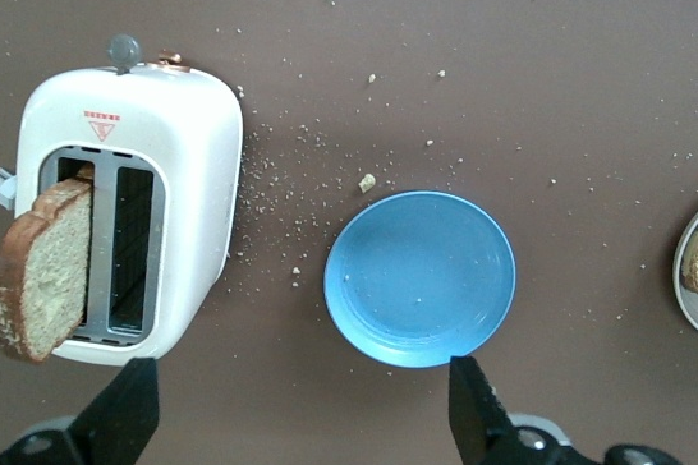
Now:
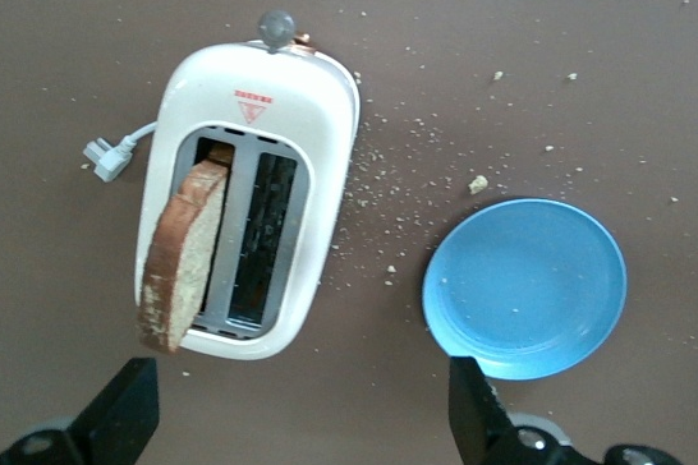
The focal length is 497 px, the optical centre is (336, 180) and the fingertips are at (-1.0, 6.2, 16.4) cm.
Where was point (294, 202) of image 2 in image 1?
[155, 211]
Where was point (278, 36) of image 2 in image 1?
[123, 58]
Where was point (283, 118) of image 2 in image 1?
[132, 133]
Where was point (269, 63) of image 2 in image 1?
[114, 83]
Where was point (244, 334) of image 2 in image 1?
[127, 340]
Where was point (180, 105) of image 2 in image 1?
[35, 128]
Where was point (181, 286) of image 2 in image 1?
[38, 297]
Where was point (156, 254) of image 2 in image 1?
[1, 268]
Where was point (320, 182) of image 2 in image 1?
[175, 189]
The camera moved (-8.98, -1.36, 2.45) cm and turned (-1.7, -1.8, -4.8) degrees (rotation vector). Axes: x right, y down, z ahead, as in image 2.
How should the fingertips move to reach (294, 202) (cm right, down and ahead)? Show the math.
Match in image 1: (155, 211)
Lens distortion: small
With the camera's turn undone = (155, 211) rotated by (1.7, 1.8, 4.8) degrees = (171, 182)
Shift in x = 171 - 294 = -123 px
Pixels from centre = 171 - 336 = -165 px
Depth = (focal length × move right - pixels from centre × move ahead) / shift = (497 × (-8.98) - (-165) × 2.45) / (-123) = (-4463.06 - (-404.25)) / (-123) = -4058.81 / (-123) = 33.0 cm
Right of the camera = (x - centre x) × depth / focal length = (294 - 336) × 33.0 / 497 = -2.8 cm
Down from the camera = (y - centre y) × depth / focal length = (202 - 180) × 33.0 / 497 = 1.5 cm
Offset = (right, down, depth) - fingertips = (-2.8, 1.5, 33.0) - (-1.0, 6.2, 16.4) = (-1.8, -4.7, 16.6) cm
Would the fingertips close on that exact spot? no
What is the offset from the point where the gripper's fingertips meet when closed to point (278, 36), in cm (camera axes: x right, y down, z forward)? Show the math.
Match in image 1: (123, 58)
Lens distortion: small
With the camera's turn undone = (123, 58) rotated by (1.7, 1.8, 4.8) degrees = (151, 27)
Shift in x = 151 - 278 = -127 px
Pixels from centre = 151 - 336 = -185 px
Depth = (focal length × move right - pixels from centre × move ahead) / shift = (497 × (-8.98) - (-185) × 2.45) / (-127) = (-4463.06 - (-453.25)) / (-127) = -4009.81 / (-127) = 31.6 cm
Right of the camera = (x - centre x) × depth / focal length = (278 - 336) × 31.6 / 497 = -3.7 cm
Down from the camera = (y - centre y) × depth / focal length = (36 - 180) × 31.6 / 497 = -9.2 cm
Offset = (right, down, depth) - fingertips = (-3.7, -9.2, 31.6) - (-1.0, 6.2, 16.4) = (-2.7, -15.4, 15.2) cm
Would the fingertips close on that exact spot? no
